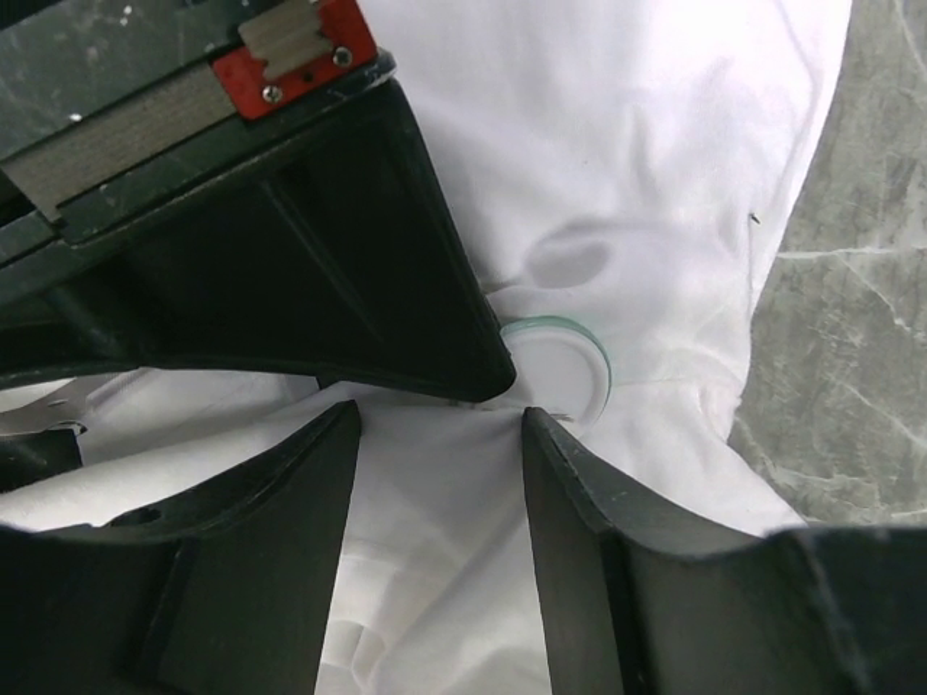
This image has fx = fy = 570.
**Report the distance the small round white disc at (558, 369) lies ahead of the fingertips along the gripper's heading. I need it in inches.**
0.3

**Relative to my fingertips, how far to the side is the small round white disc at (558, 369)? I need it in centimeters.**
3.1 right

